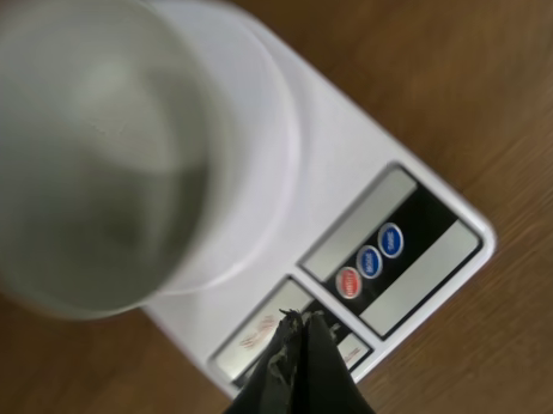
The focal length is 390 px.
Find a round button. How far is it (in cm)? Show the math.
Position in the image: (370, 261)
Edges: (369, 245), (369, 278)
Apparent size = 278 - 245 = 33 px
Actual size ≈ 1.6 cm
Distance from the camera = focal length * actual size / apparent size = 390 * 1.6 / 33 = 18.9 cm
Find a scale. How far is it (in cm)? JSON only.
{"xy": [287, 163], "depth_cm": 17.1}
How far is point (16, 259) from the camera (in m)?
0.157
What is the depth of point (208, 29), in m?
0.174
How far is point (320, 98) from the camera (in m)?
0.179
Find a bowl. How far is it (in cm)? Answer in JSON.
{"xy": [72, 140], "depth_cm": 18.8}
